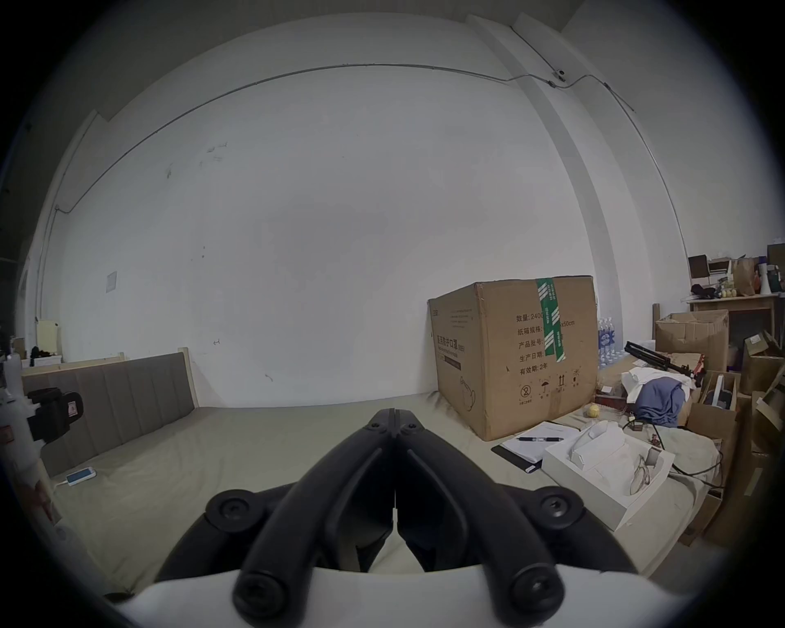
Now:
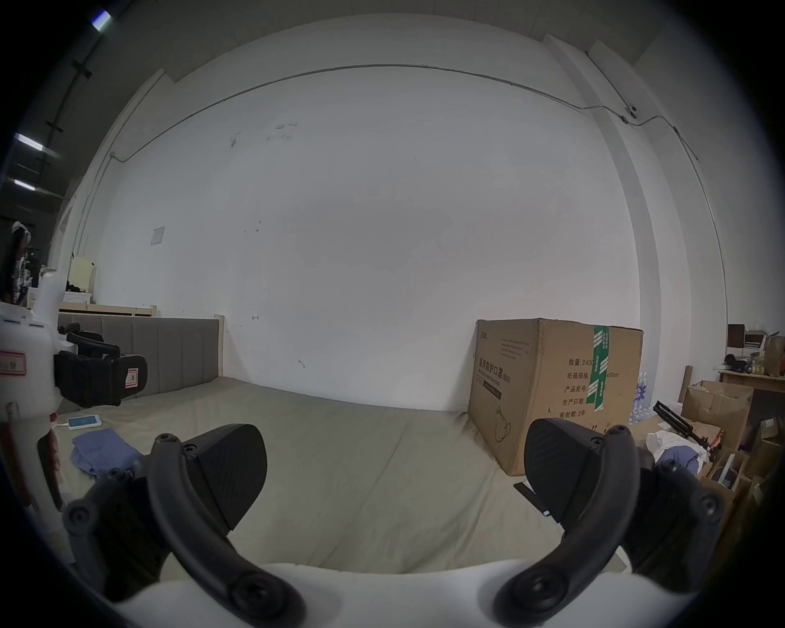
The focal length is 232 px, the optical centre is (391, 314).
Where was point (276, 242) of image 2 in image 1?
[222, 264]
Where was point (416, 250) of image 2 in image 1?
[355, 245]
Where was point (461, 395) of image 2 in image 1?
[429, 375]
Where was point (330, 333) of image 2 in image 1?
[289, 342]
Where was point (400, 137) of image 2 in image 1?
[326, 139]
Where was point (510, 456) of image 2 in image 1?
[481, 422]
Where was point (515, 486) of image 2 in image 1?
[493, 450]
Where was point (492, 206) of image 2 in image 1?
[424, 188]
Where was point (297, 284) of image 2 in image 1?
[248, 301]
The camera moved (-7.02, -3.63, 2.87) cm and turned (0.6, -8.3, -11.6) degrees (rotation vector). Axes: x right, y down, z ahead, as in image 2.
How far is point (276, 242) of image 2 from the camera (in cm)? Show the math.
Same point in image 1: (222, 264)
Lens distortion: too large to triangulate
Depth by eye ≈ 125.1 cm
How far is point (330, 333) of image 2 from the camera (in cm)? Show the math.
Same point in image 1: (289, 342)
Lens distortion: too large to triangulate
Depth by eye ≈ 120.9 cm
